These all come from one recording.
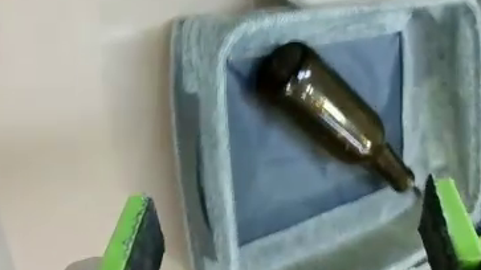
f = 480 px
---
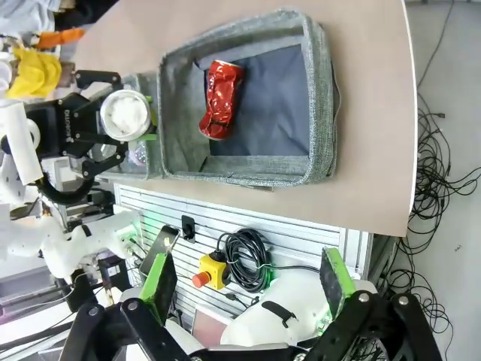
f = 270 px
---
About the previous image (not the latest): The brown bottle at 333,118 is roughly 49 millimetres across.
